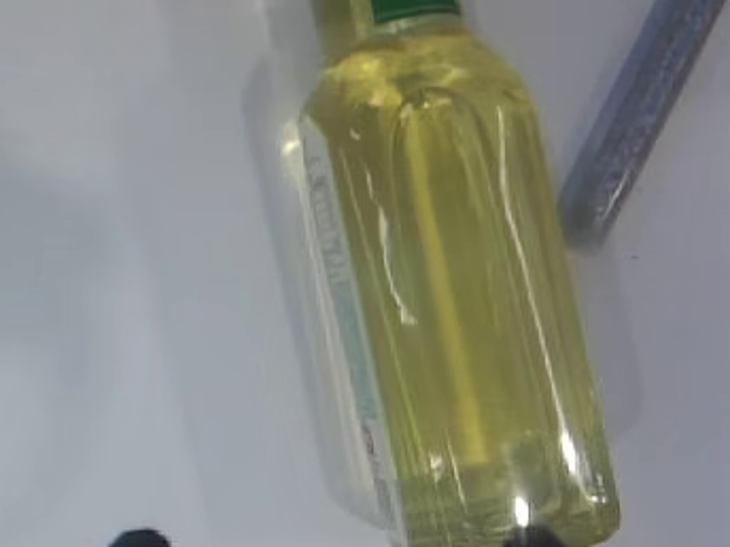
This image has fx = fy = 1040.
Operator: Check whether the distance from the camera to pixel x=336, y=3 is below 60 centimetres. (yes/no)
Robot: yes
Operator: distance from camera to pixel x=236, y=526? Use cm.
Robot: The camera is 31.4 centimetres from pixel x=236, y=526.
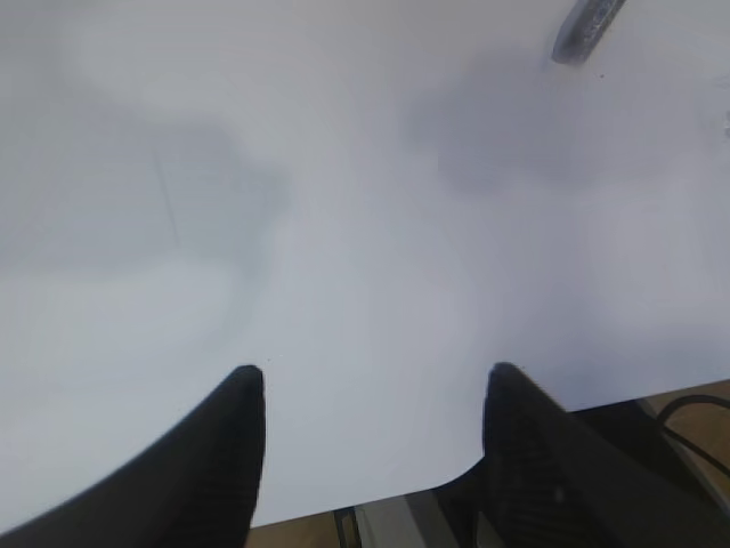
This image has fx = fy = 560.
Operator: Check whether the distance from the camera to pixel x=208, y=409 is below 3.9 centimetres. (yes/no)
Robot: no
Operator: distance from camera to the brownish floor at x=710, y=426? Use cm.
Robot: The camera is 117.5 centimetres from the brownish floor at x=710, y=426.
